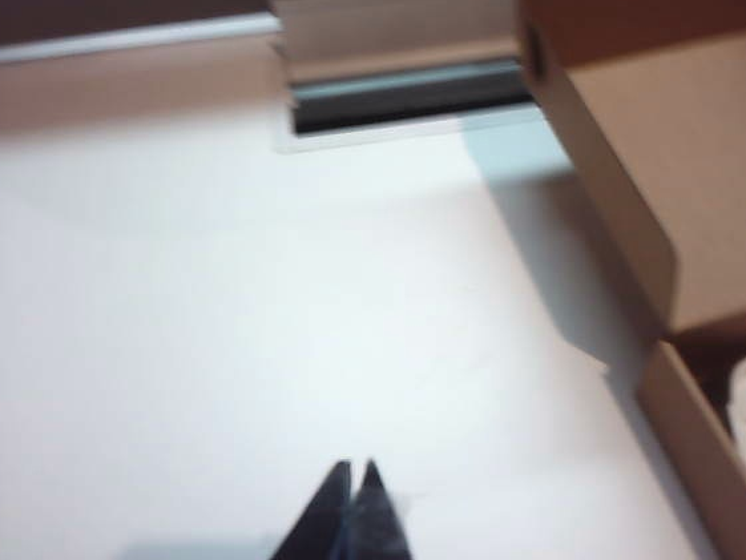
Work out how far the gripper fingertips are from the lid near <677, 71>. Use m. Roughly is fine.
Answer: Distance is 0.37m.
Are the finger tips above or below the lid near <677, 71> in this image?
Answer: In the image, the finger tips are below the lid near <677, 71>.
